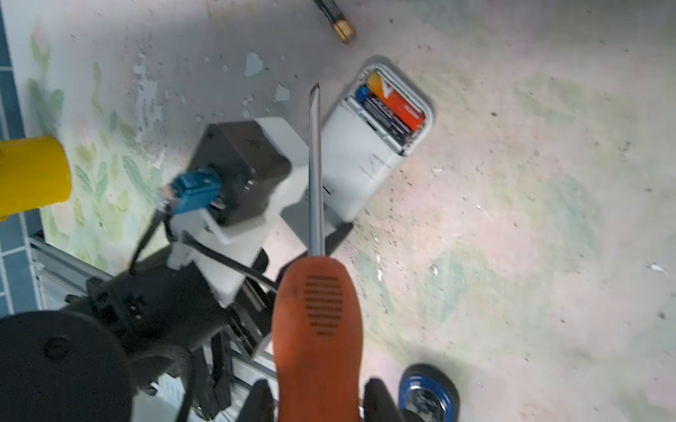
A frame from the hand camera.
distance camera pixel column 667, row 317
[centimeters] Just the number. 20.4
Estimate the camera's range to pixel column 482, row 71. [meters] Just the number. 0.213
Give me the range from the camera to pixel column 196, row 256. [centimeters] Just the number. 18.9
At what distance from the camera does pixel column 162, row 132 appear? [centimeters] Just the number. 37.4
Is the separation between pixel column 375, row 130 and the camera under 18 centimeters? Nope
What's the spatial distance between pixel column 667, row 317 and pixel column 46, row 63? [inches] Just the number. 25.6
